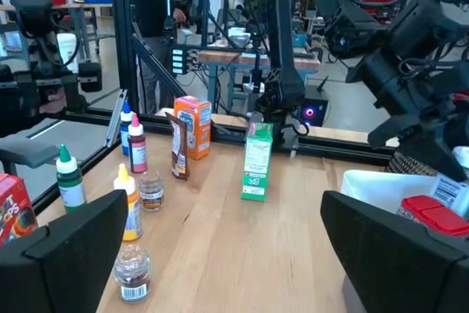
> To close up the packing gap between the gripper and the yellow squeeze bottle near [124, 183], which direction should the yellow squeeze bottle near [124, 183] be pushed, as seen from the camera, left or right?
right
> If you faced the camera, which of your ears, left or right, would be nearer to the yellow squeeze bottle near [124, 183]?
right
